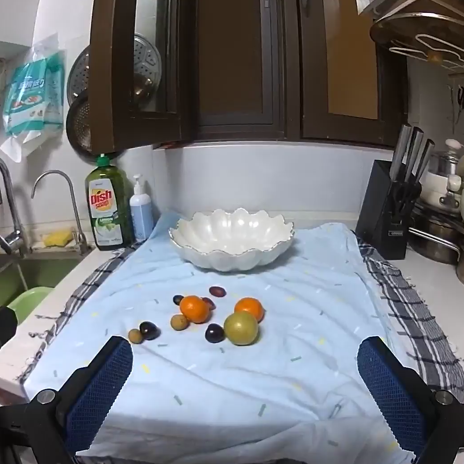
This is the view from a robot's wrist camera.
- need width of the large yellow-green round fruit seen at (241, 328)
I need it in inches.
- Best guess: 1.9 inches.
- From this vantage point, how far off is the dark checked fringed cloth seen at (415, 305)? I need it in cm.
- It's roughly 44.3 centimeters from the lens.
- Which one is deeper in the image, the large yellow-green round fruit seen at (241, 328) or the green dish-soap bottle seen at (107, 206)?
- The green dish-soap bottle is further away.
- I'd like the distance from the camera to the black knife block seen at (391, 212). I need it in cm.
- 58.0 centimeters from the camera.
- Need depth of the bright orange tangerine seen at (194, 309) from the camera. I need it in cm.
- 41.3 centimeters.
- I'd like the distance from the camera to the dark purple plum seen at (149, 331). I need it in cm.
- 38.5 centimeters.
